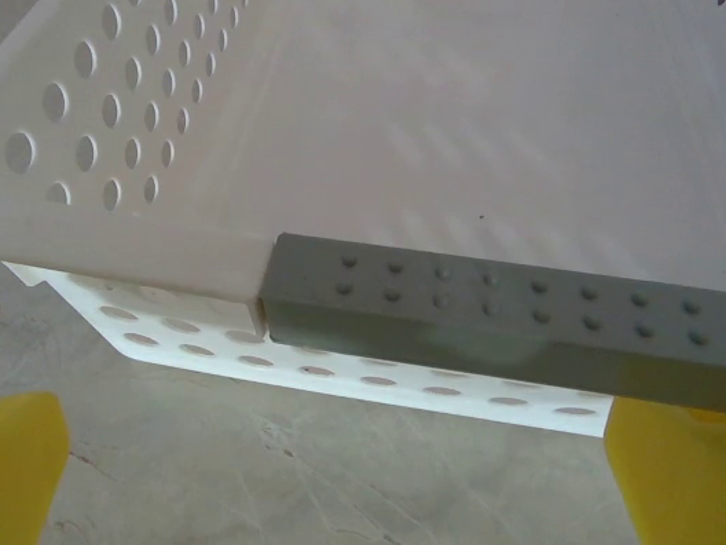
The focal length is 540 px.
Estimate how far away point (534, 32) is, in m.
0.238
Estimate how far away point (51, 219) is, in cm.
8.2
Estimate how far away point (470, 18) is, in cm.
24.5
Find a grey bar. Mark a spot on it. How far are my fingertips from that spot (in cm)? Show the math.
Where the fingertips would meet: pixel (335, 421), depth ≈ 9.3 cm
Grey bar: pixel (525, 324), depth ≈ 6.7 cm
Ahead = object depth - fingertip depth = 6.7 - 9.3 = -2.6 cm
Right of the fingertips ≈ 2.4 cm
Down from the fingertips ≈ -2.2 cm
Total distance = sqrt(ahead^2 + right^2 + down^2) = sqrt((-2.6)^2 + 2.4^2 + (-2.2)^2) = 4.2 cm
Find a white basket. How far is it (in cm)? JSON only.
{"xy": [525, 73], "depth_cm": 22.1}
